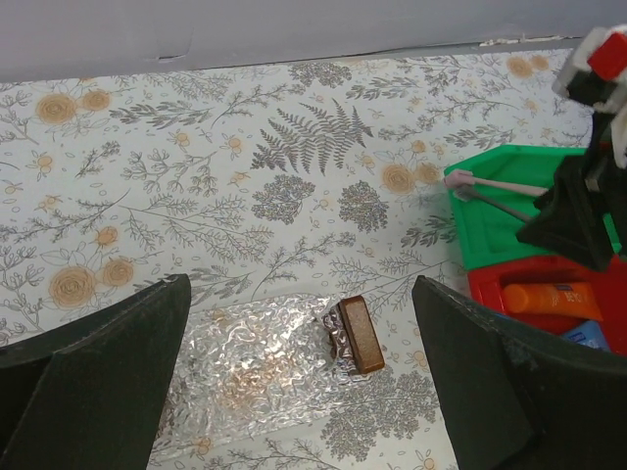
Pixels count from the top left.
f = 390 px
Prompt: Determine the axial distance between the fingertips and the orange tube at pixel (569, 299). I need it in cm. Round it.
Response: 12 cm

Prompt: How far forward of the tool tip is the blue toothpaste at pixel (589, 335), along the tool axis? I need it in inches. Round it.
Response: 4 in

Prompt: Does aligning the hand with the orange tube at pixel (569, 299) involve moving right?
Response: yes

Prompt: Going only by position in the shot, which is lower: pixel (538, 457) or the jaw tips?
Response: pixel (538, 457)

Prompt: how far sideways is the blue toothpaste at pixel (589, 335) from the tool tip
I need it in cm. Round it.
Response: 29 cm right

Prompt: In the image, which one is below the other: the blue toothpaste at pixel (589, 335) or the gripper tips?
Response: the blue toothpaste at pixel (589, 335)

